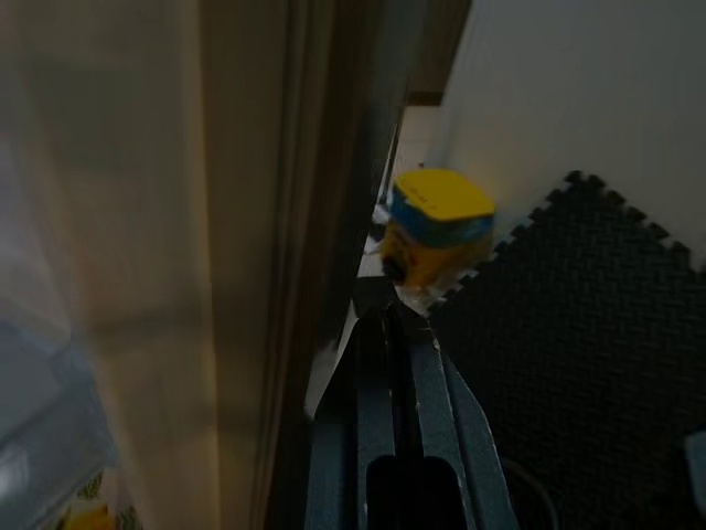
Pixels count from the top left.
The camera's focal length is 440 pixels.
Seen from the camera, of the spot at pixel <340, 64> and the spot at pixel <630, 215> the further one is the spot at pixel <630, 215>.
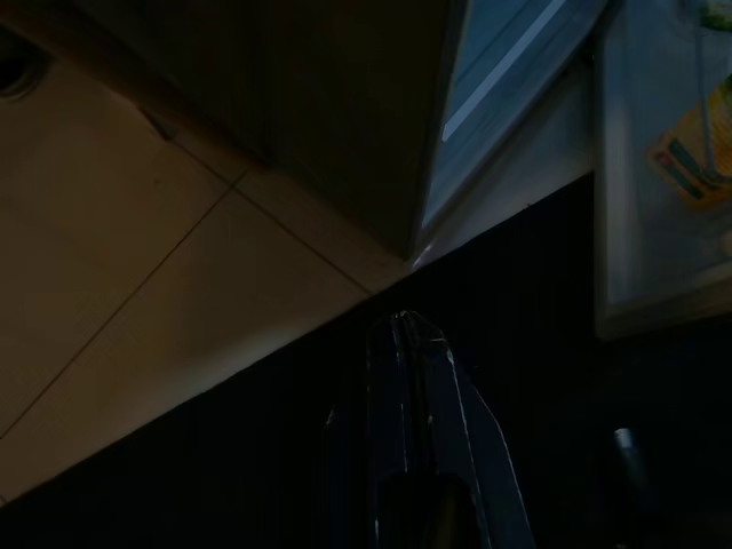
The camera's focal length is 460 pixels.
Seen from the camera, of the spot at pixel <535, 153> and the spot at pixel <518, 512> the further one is the spot at pixel <535, 153>.
